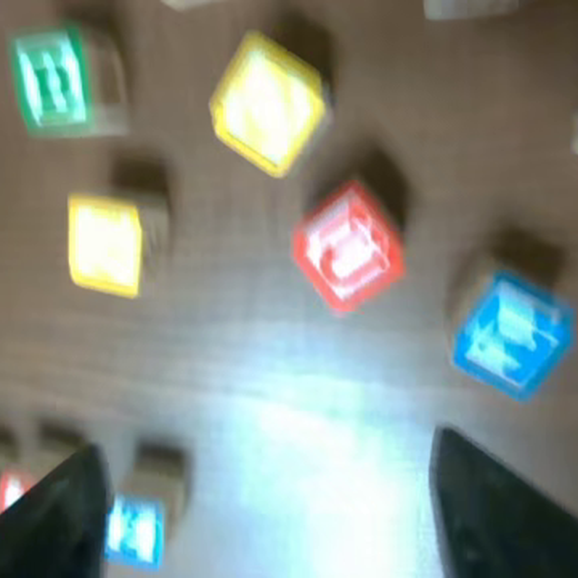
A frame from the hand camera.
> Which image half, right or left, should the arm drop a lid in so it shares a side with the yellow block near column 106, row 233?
left
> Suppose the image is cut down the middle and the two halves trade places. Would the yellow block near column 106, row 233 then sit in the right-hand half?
yes
